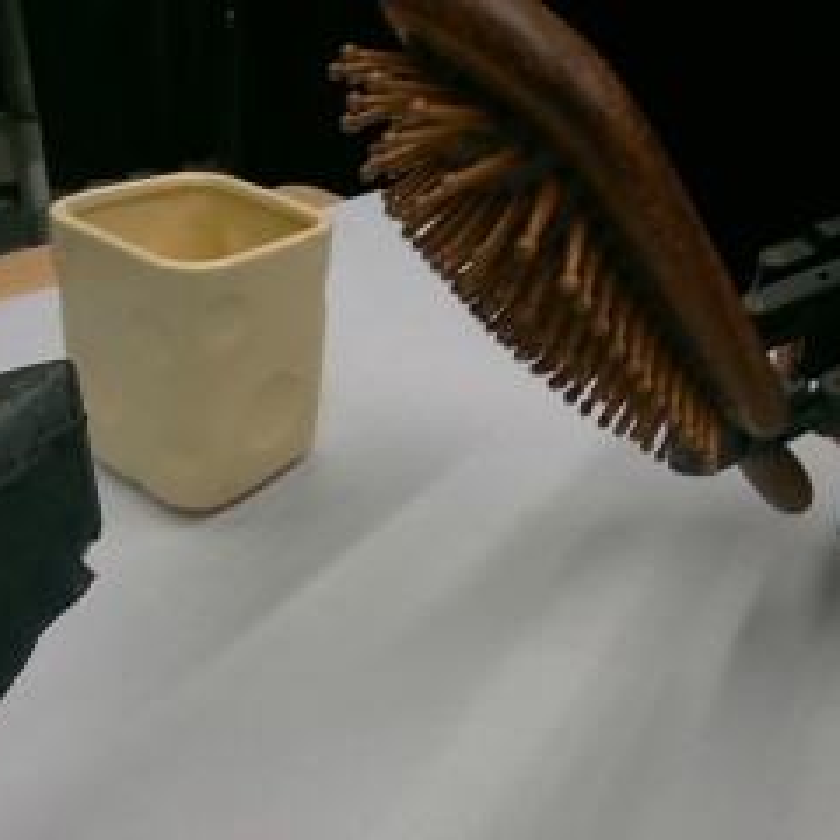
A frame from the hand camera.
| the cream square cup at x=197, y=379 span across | 9.5 cm. |
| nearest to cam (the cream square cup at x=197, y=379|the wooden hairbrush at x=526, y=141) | The wooden hairbrush. |
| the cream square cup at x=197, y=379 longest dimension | 13.8 cm. |
